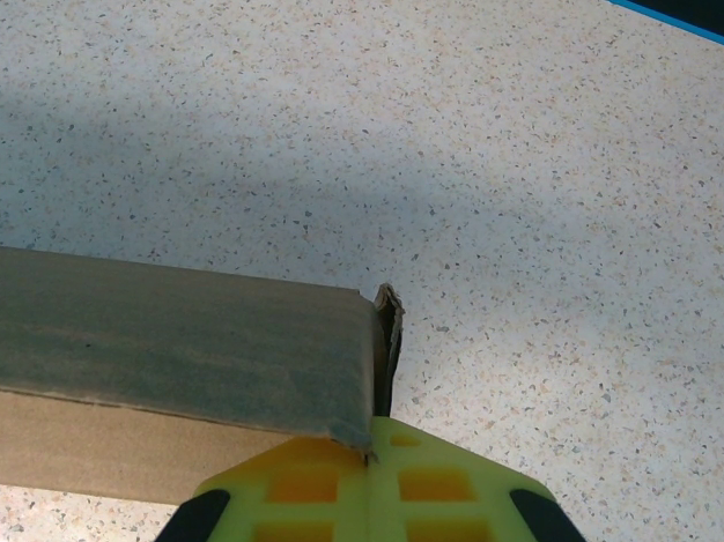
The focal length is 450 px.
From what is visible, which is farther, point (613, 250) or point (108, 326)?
point (613, 250)

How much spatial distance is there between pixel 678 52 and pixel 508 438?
30.3cm

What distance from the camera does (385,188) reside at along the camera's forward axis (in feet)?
0.95

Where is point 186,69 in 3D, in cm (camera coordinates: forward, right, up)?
(31.2, -12.1, 13.9)

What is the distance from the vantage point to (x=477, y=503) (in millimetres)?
61

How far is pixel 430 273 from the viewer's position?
27.7 centimetres

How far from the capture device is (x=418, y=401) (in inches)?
10.07

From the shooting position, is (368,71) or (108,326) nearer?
(108,326)

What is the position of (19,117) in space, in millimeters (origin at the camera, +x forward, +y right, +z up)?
(298, -228, 102)

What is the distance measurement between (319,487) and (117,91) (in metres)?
0.33

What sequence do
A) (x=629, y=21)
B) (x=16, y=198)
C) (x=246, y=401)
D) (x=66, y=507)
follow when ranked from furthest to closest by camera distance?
(x=629, y=21)
(x=16, y=198)
(x=66, y=507)
(x=246, y=401)

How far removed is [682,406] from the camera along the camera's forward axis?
0.849 ft

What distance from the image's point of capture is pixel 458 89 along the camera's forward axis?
0.31m

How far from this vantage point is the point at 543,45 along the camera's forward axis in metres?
0.33

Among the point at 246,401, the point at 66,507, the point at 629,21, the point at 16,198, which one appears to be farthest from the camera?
the point at 629,21

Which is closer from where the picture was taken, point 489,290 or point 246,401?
point 246,401

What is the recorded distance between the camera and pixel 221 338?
8.1cm

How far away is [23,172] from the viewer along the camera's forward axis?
0.943 ft

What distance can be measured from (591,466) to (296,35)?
1.100ft

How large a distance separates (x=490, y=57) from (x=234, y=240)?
0.22 metres

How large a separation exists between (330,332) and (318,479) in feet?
0.09

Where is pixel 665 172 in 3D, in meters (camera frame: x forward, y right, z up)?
(0.300, 0.203, 0.066)

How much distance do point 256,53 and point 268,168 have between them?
9.1 centimetres
